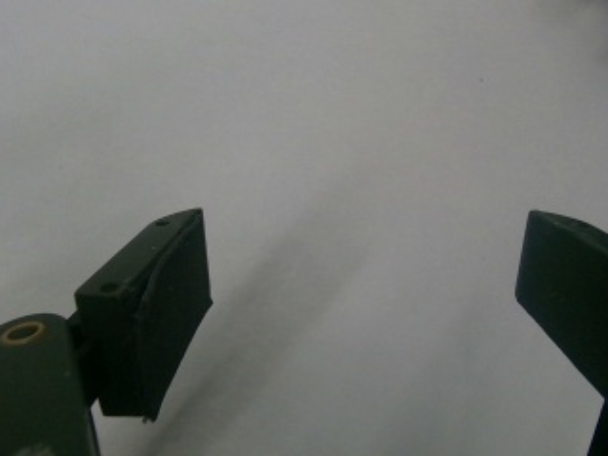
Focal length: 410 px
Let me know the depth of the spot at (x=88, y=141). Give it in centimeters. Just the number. 15.1
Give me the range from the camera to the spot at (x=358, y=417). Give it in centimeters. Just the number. 13.5
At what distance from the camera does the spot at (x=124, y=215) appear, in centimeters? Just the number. 14.4
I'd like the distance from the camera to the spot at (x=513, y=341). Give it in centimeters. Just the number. 15.6
